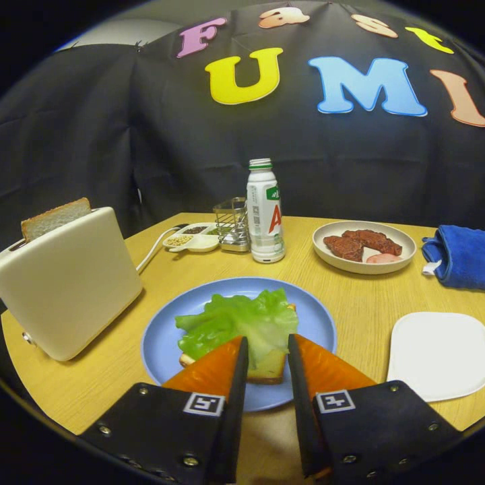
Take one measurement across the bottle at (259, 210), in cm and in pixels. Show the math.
Real size ~ 5.9 cm
Edge pixels: (246, 212), (280, 209)
Size in the image = sqrt((280 - 246)**2 + (212 - 209)**2) = 34 px
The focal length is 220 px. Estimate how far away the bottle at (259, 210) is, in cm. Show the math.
Depth = focal length * real size / size in the image = 220 * 5.9 / 34 = 38.2 cm
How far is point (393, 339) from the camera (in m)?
0.193
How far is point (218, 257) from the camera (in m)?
0.450
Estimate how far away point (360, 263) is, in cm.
32.8
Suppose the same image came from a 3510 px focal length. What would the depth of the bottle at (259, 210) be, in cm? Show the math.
Depth = focal length * real size / size in the image = 3510 * 5.9 / 34 = 609.1 cm
